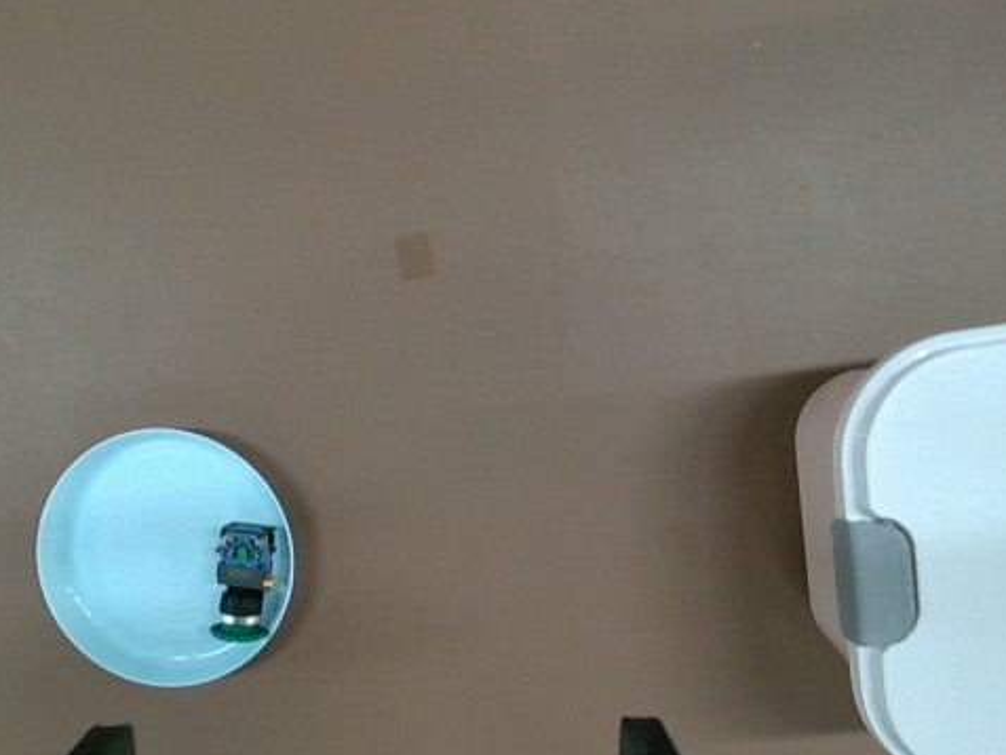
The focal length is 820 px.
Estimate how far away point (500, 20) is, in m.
0.545
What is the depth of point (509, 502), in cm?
57.1
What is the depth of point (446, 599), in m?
0.580
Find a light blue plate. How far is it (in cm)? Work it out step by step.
Position in the image: (136, 513)
Edges: (72, 465), (259, 651)
Apparent size = sqrt((259 - 72)^2 + (651 - 465)^2) = 264 px
Actual size: about 18.6 cm
Distance = focal length * actual size / apparent size = 820 * 18.6 / 264 = 57.8 cm
